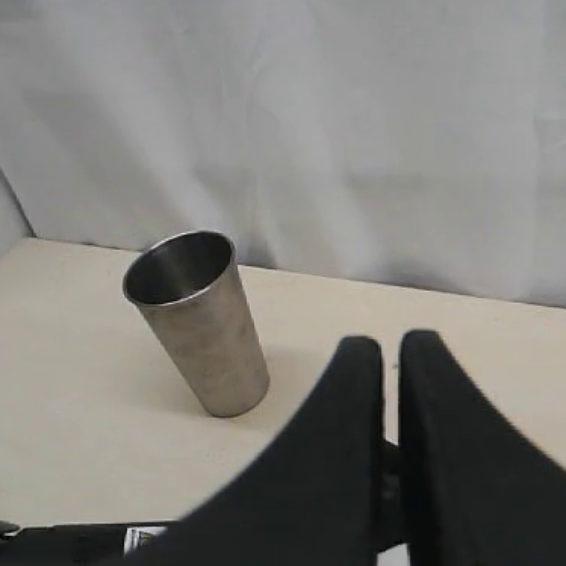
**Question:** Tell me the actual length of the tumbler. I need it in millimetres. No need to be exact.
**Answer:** 161 mm

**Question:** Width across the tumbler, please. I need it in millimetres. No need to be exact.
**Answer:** 78 mm

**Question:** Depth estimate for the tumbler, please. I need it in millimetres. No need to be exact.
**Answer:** 573 mm

